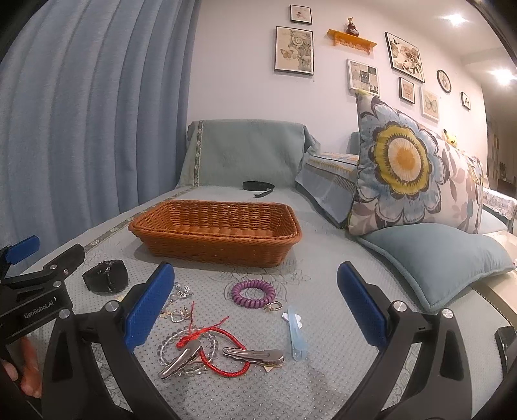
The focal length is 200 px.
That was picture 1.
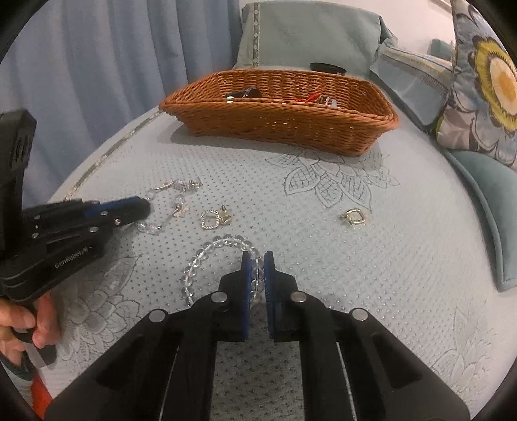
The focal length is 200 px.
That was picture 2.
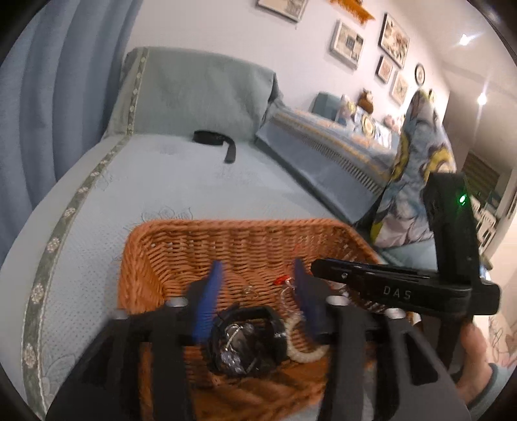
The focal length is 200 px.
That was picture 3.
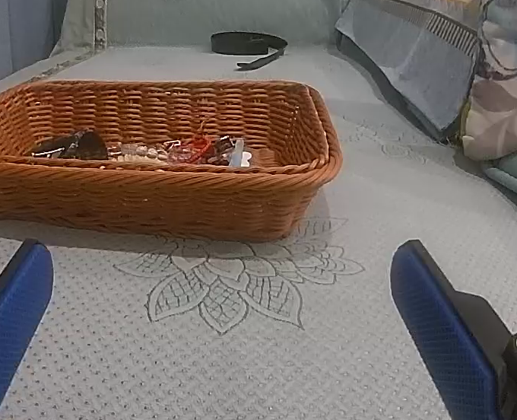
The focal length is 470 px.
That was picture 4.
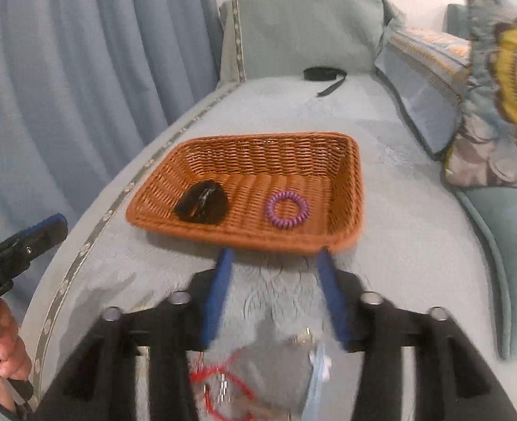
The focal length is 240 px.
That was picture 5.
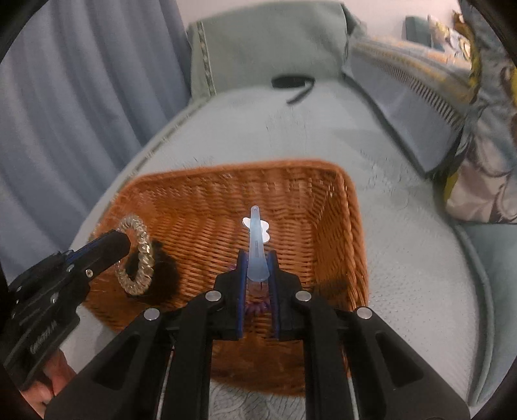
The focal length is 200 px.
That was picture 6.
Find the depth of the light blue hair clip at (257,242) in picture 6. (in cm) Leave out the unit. 13.4
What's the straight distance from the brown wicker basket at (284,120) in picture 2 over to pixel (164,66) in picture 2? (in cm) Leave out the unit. 70.7
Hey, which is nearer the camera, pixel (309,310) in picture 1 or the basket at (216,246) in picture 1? pixel (309,310) in picture 1
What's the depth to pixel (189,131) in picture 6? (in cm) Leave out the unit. 51.6
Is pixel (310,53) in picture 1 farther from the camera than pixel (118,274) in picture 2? Yes.
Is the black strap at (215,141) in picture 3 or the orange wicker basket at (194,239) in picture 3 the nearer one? orange wicker basket
